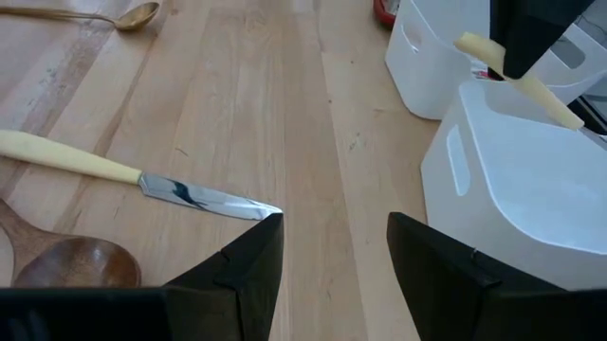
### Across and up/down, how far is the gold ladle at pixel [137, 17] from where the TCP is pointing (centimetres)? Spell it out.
Left: twenty centimetres, up: ten centimetres

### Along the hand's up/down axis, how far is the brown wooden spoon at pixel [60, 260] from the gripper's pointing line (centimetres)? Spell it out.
Down: five centimetres

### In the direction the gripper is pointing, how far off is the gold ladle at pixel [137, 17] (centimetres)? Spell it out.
Twenty-nine centimetres

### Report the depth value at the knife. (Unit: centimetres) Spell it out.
Twenty-two centimetres

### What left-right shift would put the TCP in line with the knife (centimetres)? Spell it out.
Left: twenty-one centimetres

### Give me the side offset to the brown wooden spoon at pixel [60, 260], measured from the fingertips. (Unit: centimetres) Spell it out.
Left: fifteen centimetres

